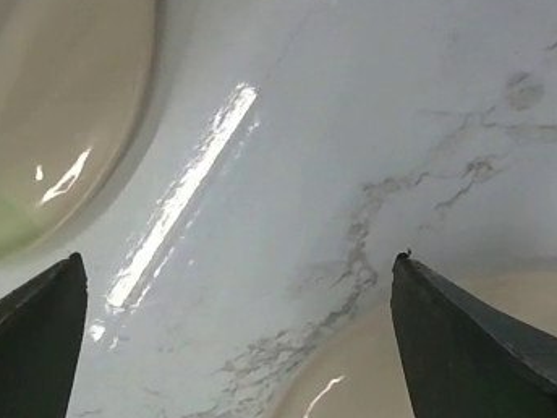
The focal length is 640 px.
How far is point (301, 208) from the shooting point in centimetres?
24.3

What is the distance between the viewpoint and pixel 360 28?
236 millimetres

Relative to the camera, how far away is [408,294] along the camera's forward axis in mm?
138

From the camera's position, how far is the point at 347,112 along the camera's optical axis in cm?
23.8

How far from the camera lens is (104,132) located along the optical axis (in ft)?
0.851

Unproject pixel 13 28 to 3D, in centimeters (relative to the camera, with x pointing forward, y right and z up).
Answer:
(26.7, -11.5, 7.9)

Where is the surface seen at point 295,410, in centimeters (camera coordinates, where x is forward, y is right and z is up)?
(24.2, 0.6, -7.6)

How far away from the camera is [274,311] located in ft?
0.809

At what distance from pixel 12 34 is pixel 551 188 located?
0.742 ft

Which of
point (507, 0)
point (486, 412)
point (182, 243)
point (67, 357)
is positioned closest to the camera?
point (486, 412)

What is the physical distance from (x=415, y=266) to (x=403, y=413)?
4.59 inches

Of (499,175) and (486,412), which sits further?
(499,175)

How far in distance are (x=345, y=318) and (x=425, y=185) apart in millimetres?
58

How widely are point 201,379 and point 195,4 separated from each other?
150 millimetres

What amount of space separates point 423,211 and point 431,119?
3.4 cm

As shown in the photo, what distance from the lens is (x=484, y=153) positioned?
0.228 m

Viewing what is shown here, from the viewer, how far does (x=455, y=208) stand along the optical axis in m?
0.231

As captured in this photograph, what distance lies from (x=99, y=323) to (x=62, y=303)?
0.465 feet

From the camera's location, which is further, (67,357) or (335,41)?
(335,41)

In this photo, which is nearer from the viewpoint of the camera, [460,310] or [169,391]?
[460,310]

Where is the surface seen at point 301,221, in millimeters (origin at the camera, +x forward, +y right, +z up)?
(243, 9, -4)

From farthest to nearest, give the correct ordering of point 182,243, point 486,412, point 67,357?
point 182,243 → point 67,357 → point 486,412

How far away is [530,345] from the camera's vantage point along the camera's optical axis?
95mm
